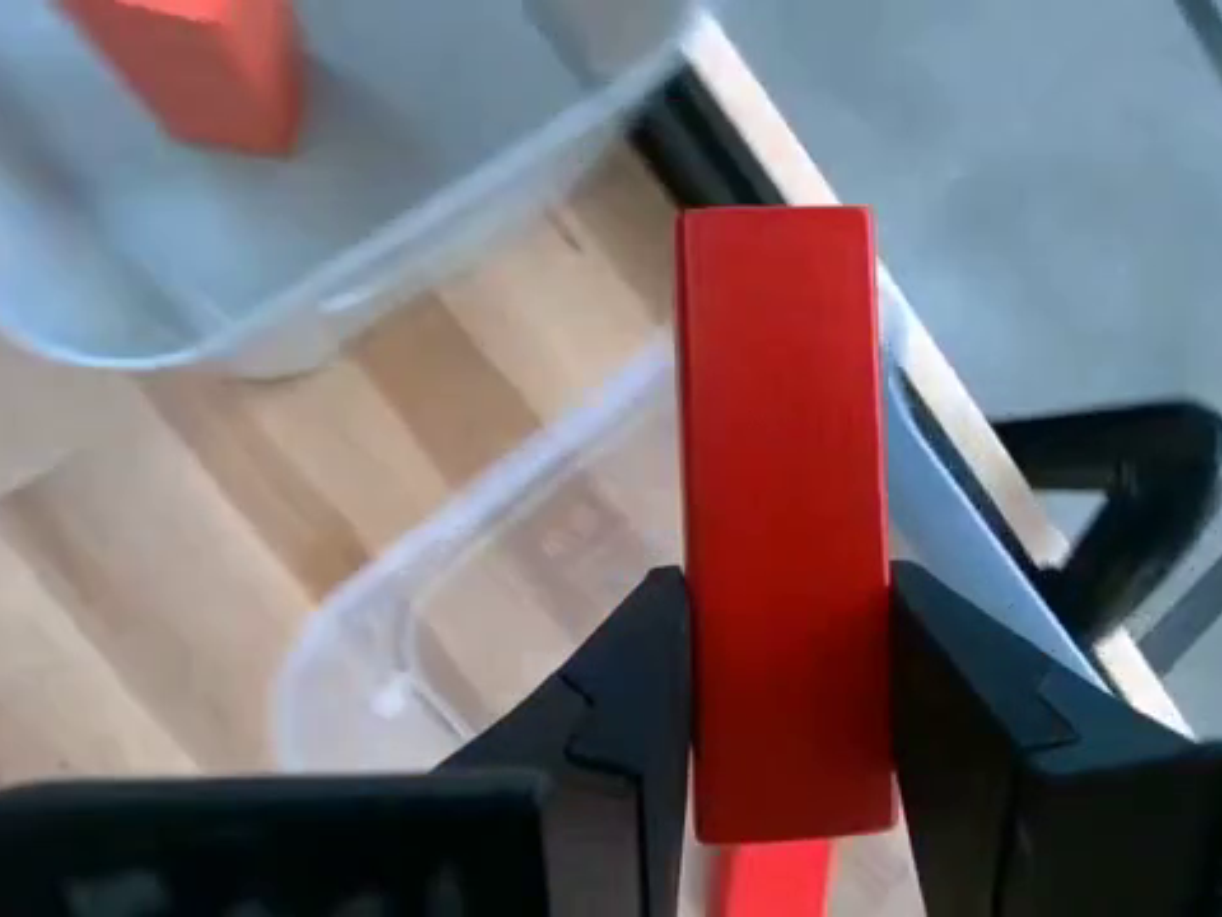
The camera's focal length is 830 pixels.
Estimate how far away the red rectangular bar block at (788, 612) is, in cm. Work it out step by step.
Actual size ~ 7.3 cm
Edges: (774, 210), (796, 839)
Size in pixels = sqrt((796 - 774)**2 + (839 - 210)**2) = 629 px
Depth = focal length * actual size / size in pixels = 830 * 7.3 / 629 = 9.6 cm
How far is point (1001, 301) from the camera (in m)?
1.241
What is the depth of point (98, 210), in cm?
20.2
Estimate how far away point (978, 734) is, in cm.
6.6
